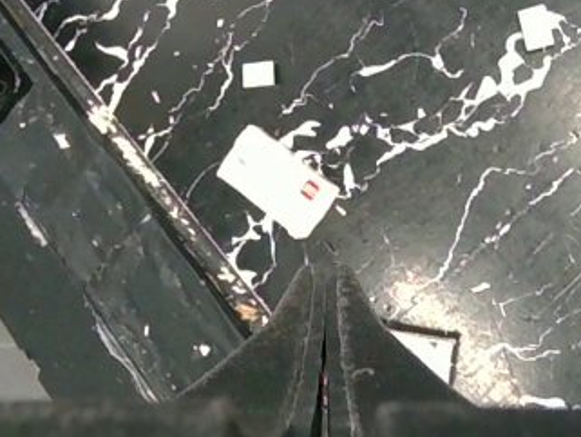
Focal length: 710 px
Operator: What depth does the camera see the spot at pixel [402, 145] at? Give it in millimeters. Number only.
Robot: 344
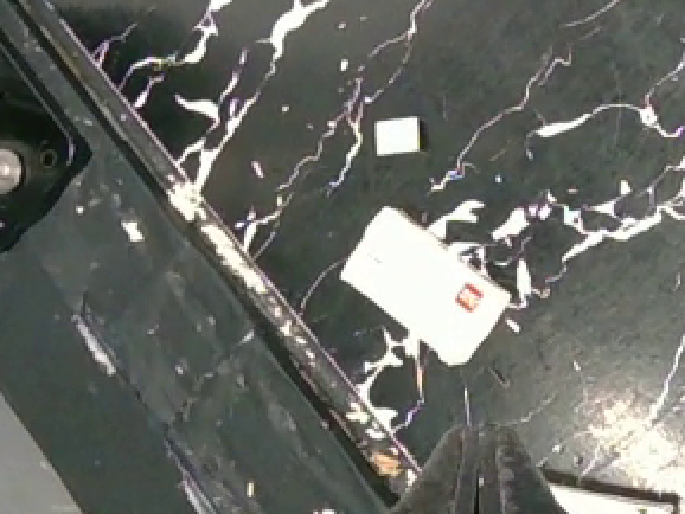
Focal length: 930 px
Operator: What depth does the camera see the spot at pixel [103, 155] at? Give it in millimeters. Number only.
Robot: 429
